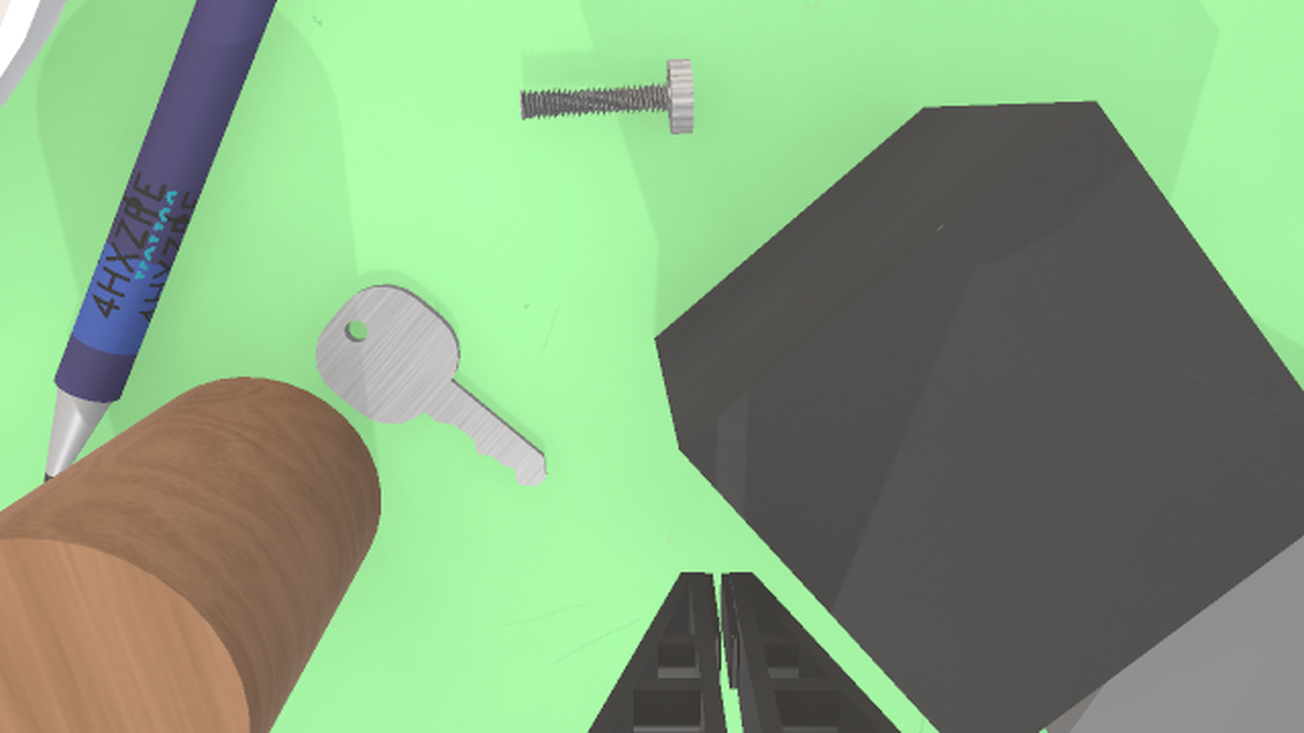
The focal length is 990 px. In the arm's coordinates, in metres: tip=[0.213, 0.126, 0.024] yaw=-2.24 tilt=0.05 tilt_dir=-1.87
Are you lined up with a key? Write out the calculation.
Key: pixel (414, 373)
Going straight down, the gripper lands at: (690, 483)
Gap right in the image ≈ -0.049 m
Gap up in the image ≈ 0.024 m
Image right, in the arm's axes = (cos(yaw), sin(yaw)) = (cos(-2.24), sin(-2.24)) = (-0.620, -0.784)
Image up, in the arm's axes = (-sin(yaw), cos(yaw)) = (0.784, -0.620)
Move = gap right * image right + gap up * image up = -0.049 * (-0.620, -0.784) + 0.024 * (0.784, -0.620) = (0.049, 0.024) m
Target = tip + move = (0.213, 0.126) + (0.049, 0.024) = (0.262, 0.150) m
Length of the move = sqrt(0.049^2 + 0.024^2) = 0.055 m
Lined up (within 0.02 m)? 0.055 >= 0.02, so no
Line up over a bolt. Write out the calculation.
Bolt: pixel (622, 98)
Going straight down, the gripper lands at: (690, 483)
Gap right in the image ≈ -0.012 m
Gap up in the image ≈ 0.071 m
Image right, in the arm's axes = (cos(yaw), sin(yaw)) = (cos(-2.24), sin(-2.24)) = (-0.620, -0.784)
Image up, in the arm's axes = (-sin(yaw), cos(yaw)) = (0.784, -0.620)
Move = gap right * image right + gap up * image up = -0.012 * (-0.620, -0.784) + 0.071 * (0.784, -0.620) = (0.063, -0.035) m
Target = tip + move = (0.213, 0.126) + (0.063, -0.035) = (0.276, 0.091) m
Length of the move = sqrt(0.063^2 + (-0.035)^2) = 0.072 m
Lined up already (within 0.02 m)? 0.072 >= 0.02, so no
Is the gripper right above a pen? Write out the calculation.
Pen: pixel (153, 216)
Going straight down, the gripper lands at: (690, 483)
Gap right in the image ≈ -0.089 m
Gap up in the image ≈ 0.052 m
Image right, in the arm's axes = (cos(yaw), sin(yaw)) = (cos(-2.24), sin(-2.24)) = (-0.620, -0.784)
Image up, in the arm's axes = (-sin(yaw), cos(yaw)) = (0.784, -0.620)
Move = gap right * image right + gap up * image up = -0.089 * (-0.620, -0.784) + 0.052 * (0.784, -0.620) = (0.096, 0.038) m
Target = tip + move = (0.213, 0.126) + (0.096, 0.038) = (0.309, 0.164) m
Length of the move = sqrt(0.096^2 + 0.038^2) = 0.103 m
Lined up (within 0.02 m)? 0.103 >= 0.02, so no
